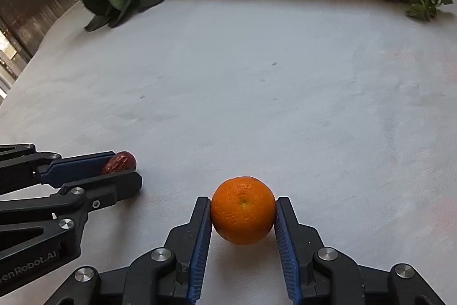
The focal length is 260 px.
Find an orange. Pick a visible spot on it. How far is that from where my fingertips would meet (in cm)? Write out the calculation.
Where the fingertips would meet: pixel (240, 210), depth ≈ 12.9 cm
Orange: pixel (241, 204), depth ≈ 11.0 cm
Ahead = object depth - fingertip depth = 11.0 - 12.9 = -1.9 cm
Right of the fingertips ≈ 0.0 cm
Down from the fingertips ≈ -0.8 cm
Straight-line distance = sqrt(ahead^2 + right^2 + down^2) = sqrt((-1.9)^2 + 0.0^2 + (-0.8)^2) = 2.1 cm
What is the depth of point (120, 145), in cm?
18.9
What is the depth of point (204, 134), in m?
0.17
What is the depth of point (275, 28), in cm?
21.6
